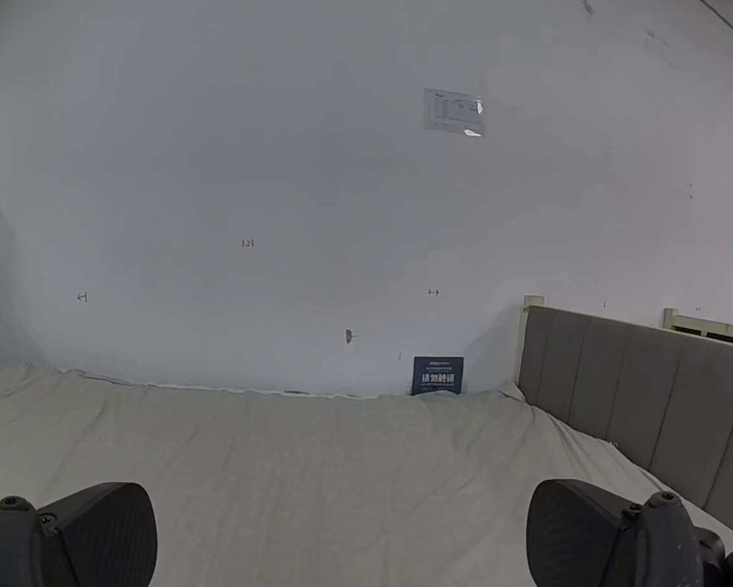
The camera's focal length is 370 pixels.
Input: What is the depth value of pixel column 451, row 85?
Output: 45.8 inches
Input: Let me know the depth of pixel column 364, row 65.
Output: 44.2 inches
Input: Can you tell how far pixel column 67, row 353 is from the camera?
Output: 41.6 inches
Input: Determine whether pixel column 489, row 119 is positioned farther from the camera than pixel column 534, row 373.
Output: yes
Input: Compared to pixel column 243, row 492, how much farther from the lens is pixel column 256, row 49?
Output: 21.8 inches
